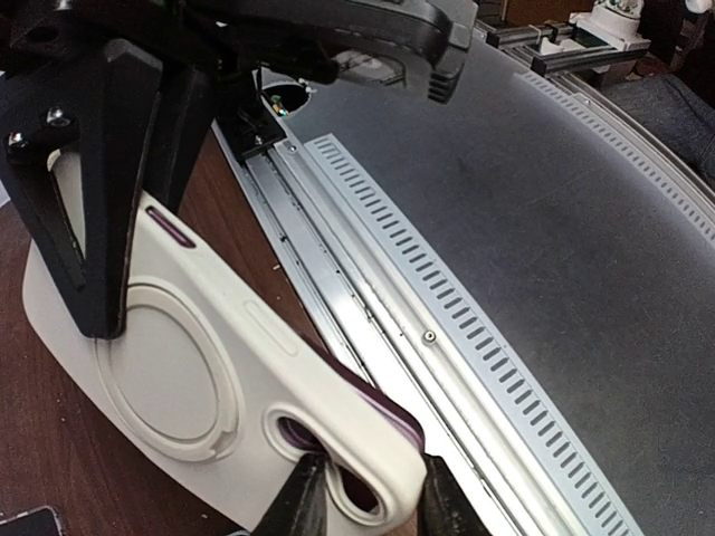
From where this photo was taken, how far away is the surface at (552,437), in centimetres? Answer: 25.5 cm
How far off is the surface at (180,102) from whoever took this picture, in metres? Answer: 0.091 m
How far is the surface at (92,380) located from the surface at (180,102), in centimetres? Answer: 9.4 cm
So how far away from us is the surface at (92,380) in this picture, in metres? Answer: 0.101 m
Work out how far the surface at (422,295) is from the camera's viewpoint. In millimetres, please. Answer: 324 mm
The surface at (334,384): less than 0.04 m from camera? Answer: No
